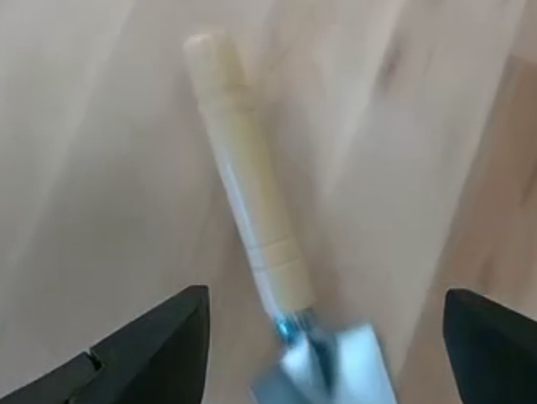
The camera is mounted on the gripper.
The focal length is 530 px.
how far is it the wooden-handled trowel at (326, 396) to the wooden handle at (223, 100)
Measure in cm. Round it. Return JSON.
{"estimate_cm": 10}
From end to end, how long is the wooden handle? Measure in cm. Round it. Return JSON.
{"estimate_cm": 9}
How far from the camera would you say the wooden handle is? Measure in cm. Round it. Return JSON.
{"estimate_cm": 16}
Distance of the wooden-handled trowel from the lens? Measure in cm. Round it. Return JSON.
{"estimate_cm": 18}
